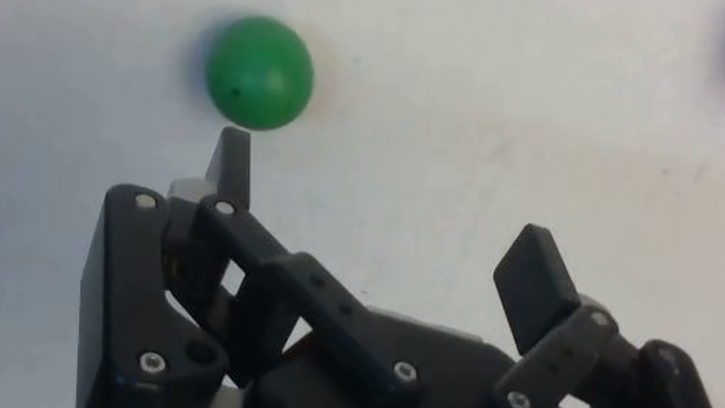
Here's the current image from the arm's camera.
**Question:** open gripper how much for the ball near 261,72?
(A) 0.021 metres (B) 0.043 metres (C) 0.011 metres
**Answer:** B

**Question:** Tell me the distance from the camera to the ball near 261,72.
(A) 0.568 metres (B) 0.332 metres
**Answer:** B

